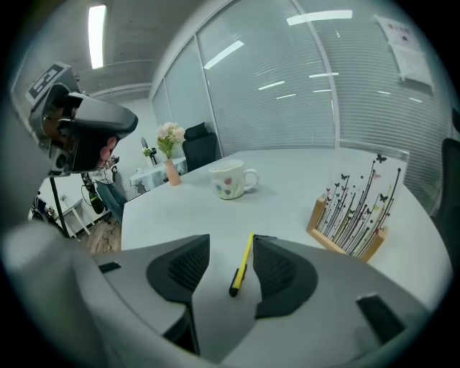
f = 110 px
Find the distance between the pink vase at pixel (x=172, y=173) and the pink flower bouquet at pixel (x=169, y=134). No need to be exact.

The pink vase at pixel (x=172, y=173) and the pink flower bouquet at pixel (x=169, y=134) sit about 19 centimeters from each other.

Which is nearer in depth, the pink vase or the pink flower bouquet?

Between the pink vase and the pink flower bouquet, the lens is nearest to the pink flower bouquet.

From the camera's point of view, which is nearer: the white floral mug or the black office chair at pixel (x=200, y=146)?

Of the white floral mug and the black office chair at pixel (x=200, y=146), the camera is closer to the white floral mug.

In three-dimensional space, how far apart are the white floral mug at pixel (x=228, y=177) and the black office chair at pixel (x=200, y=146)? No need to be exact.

The distance of the white floral mug at pixel (x=228, y=177) from the black office chair at pixel (x=200, y=146) is about 116 centimeters.

